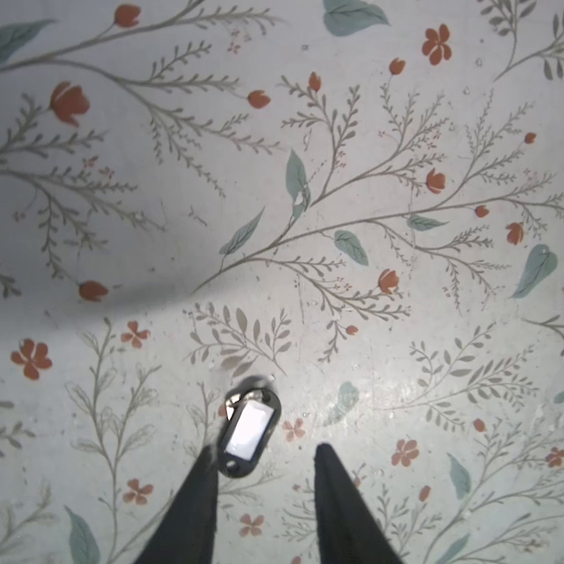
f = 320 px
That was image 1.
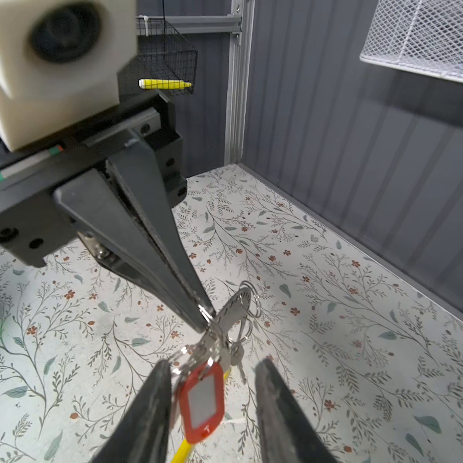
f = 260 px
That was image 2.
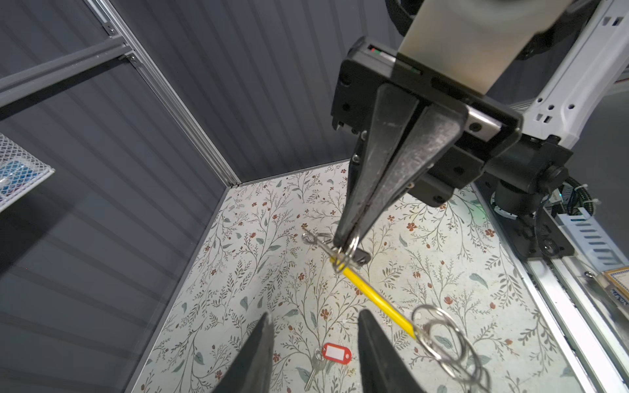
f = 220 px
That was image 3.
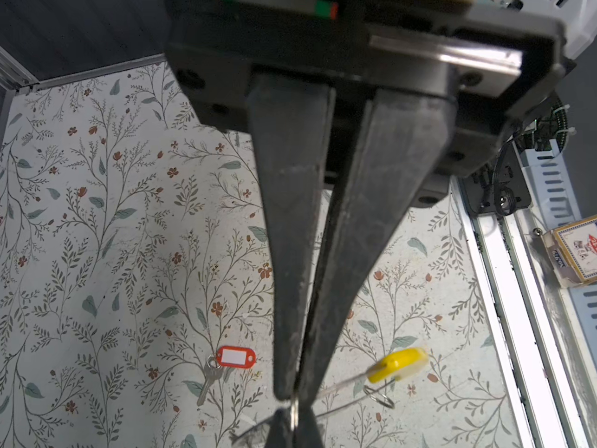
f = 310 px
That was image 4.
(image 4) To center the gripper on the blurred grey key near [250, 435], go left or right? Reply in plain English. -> Hmm, left.
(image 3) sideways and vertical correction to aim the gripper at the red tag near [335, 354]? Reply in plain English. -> Go 3.6 centimeters right and 28.4 centimeters down.
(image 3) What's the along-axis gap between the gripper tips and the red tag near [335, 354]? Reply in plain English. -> 15.0 centimeters forward.
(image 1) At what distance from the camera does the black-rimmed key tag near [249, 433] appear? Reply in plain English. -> Somewhere near 15.8 centimeters.
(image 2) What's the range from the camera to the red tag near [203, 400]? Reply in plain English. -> It's about 11.9 centimeters away.
